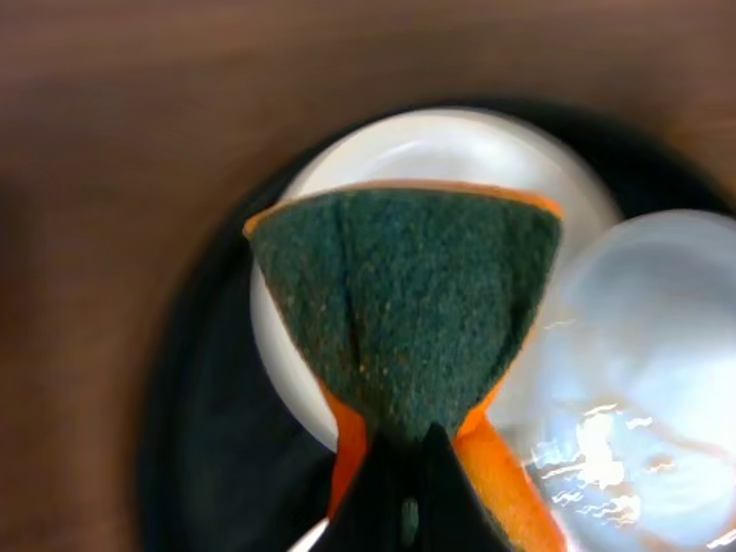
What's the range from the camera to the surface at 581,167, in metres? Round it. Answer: 0.28 m
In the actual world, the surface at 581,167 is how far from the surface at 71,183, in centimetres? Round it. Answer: 28 cm
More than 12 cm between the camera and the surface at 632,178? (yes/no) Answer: yes
